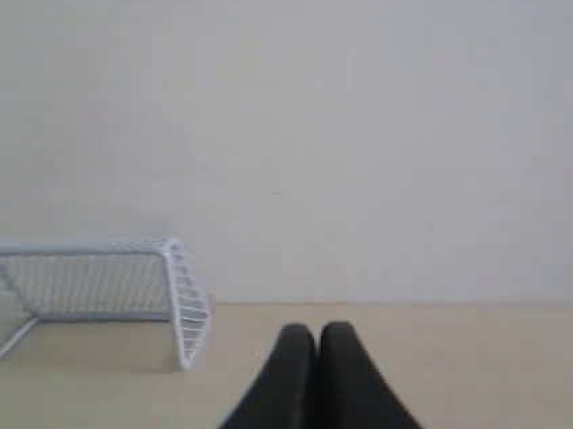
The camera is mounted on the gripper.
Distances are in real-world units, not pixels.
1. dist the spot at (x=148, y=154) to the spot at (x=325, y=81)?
19.4 centimetres.
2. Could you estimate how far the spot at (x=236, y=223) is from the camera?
68.6 centimetres.
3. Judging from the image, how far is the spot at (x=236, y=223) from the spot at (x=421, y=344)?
22.0 centimetres.
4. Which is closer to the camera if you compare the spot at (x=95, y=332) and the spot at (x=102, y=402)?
The spot at (x=102, y=402).
